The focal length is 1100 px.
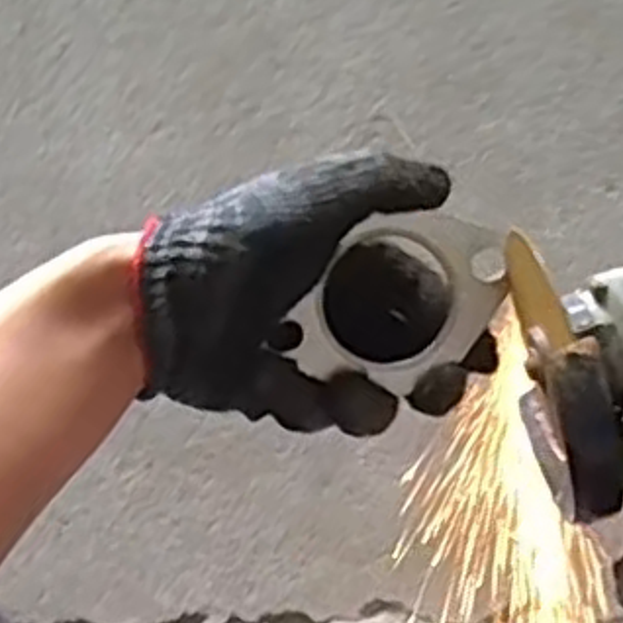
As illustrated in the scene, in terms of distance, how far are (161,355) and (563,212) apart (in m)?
0.48

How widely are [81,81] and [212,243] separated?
1.829 ft

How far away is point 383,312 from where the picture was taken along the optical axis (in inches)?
19.19

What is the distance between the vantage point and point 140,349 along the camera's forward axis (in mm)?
414

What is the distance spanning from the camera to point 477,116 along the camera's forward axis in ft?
2.81

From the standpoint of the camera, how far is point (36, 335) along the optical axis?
380mm

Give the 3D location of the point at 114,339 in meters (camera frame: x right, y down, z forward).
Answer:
(-0.070, 0.010, 0.403)

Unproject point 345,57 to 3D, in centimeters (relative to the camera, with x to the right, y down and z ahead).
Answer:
(2.8, -20.4, 88.7)

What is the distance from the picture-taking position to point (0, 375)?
365 mm

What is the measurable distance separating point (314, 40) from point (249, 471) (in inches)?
13.99

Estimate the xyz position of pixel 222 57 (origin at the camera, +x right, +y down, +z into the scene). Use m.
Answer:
(-0.072, -0.207, 0.908)

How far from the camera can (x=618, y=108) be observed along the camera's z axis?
846 millimetres

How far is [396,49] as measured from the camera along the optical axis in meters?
0.89

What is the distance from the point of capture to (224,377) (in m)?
0.43

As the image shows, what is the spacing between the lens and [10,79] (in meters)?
0.92
